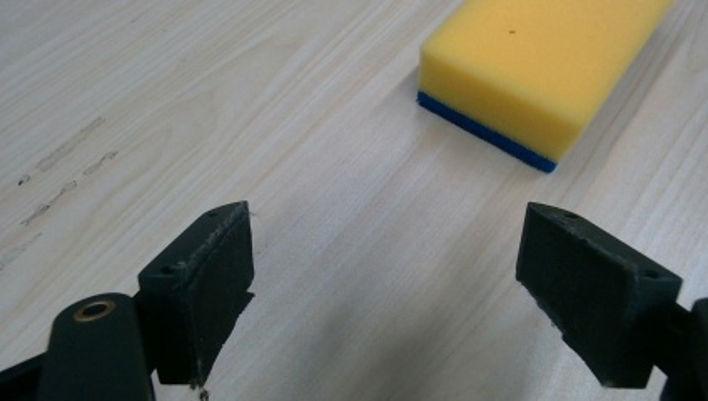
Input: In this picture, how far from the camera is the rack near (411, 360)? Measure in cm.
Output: I can't spot any rack.
